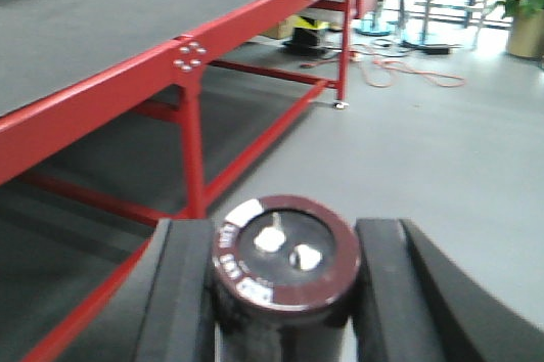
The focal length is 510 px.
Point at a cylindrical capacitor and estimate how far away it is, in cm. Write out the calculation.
Location: (285, 255)
Opposite edges: (216, 287), (352, 287)
Size in the image = 352 − 216 = 136 px
Actual size ≈ 2.5 cm
Depth = focal length × actual size ÷ size in the image = 510 × 2.5 ÷ 136 = 9.4 cm
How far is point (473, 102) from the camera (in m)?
2.640
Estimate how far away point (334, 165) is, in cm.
211.5
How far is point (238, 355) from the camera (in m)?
0.103
